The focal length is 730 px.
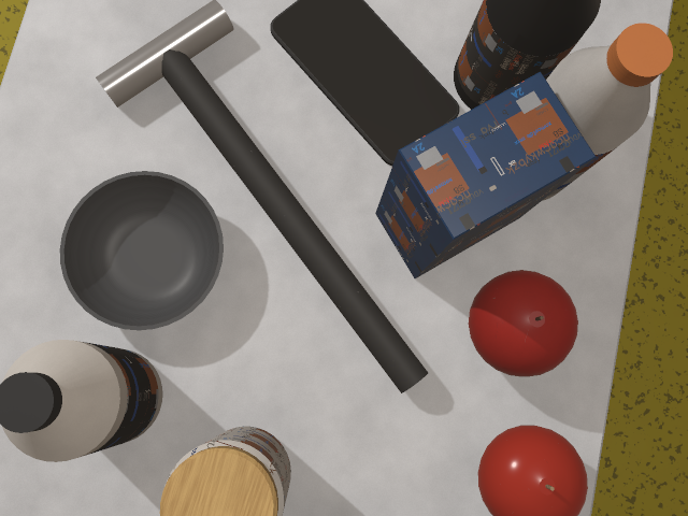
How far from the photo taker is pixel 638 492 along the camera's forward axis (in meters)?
1.176

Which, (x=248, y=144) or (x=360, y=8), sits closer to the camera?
(x=248, y=144)

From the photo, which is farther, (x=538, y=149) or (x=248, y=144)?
(x=248, y=144)

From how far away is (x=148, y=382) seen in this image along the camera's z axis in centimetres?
49.5

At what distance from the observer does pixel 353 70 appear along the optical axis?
0.574m

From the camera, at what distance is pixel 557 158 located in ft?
1.349

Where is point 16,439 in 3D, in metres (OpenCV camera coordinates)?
(-0.181, 0.100, 0.400)

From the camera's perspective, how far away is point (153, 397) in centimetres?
50.2

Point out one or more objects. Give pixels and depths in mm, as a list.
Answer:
- phone (364, 72): 574 mm
- hammer (259, 176): 539 mm
- box (479, 173): 408 mm
- bottle (77, 399): 391 mm

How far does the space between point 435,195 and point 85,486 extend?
331 millimetres

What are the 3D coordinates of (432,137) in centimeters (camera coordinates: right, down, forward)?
(5.0, -6.8, 41.0)

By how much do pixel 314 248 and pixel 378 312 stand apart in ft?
0.217

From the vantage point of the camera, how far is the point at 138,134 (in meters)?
0.567

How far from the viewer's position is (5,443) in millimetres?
524

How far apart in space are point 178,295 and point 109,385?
13.5 cm

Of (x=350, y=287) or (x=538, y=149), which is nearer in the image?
(x=538, y=149)

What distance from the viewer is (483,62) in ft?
1.679

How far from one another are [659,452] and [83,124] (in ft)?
3.416
